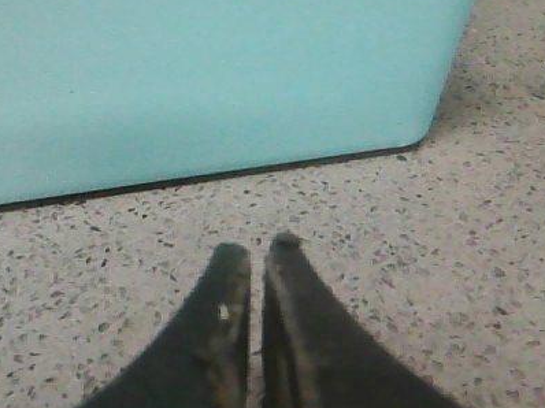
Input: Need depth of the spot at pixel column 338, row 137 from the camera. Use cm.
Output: 21.2
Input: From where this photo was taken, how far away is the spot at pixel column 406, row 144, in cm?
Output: 22.2
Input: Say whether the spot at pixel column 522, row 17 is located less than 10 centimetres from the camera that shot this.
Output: No
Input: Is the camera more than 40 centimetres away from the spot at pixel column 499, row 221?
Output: No
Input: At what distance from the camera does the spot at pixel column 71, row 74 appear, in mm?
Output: 165
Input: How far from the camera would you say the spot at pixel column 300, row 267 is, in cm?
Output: 10.2
